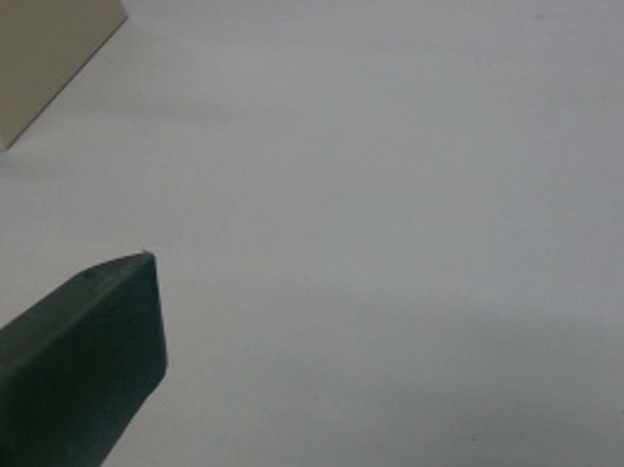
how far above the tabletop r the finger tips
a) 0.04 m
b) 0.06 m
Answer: b)
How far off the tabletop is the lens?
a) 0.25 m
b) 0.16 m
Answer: b)
